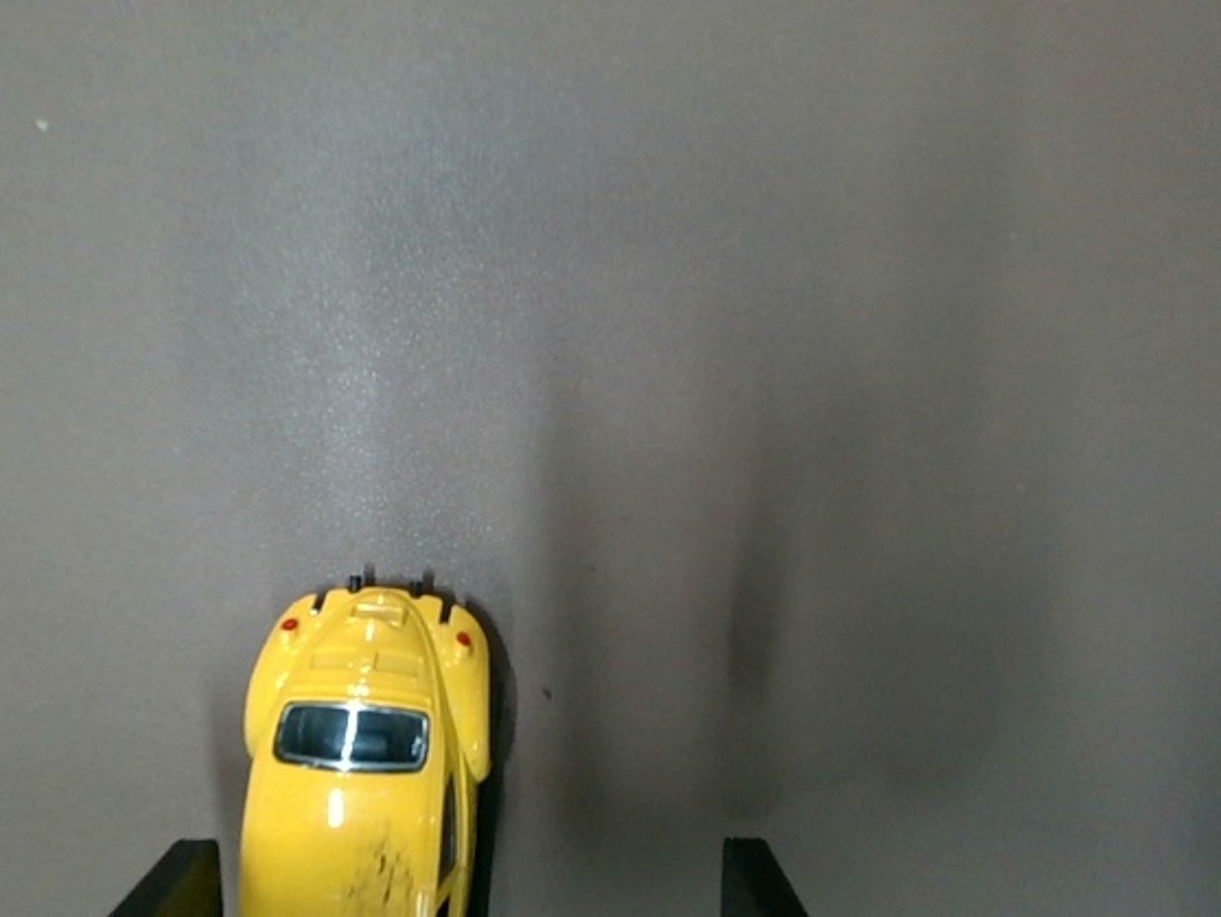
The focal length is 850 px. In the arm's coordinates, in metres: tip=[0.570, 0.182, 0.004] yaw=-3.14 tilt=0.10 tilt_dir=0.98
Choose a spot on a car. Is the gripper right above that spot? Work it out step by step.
Car: at (362, 819)
Where the gripper would land: (474, 855)
Error right in the picture ≈ -0.014 m
Error up in the picture ≈ 0.024 m
Picture right, in the arm's axes = (cos(yaw), sin(yaw)) = (cos(-3.14), sin(-3.14)) = (-1.000, -0.002)
Picture up, in the arm's axes = (-sin(yaw), cos(yaw)) = (0.002, -1.000)
Move = error right * picture right + error up * picture up = -0.014 * (-1.000, -0.002) + 0.024 * (0.002, -1.000) = (0.014, -0.024) m
New position = tip + move = (0.570, 0.182) + (0.014, -0.024) = (0.584, 0.158) m
Length of the move = sqrt(0.014^2 + (-0.024)^2) = 0.028 m
Lined up (within 0.02 m)? 0.028 >= 0.02, so no
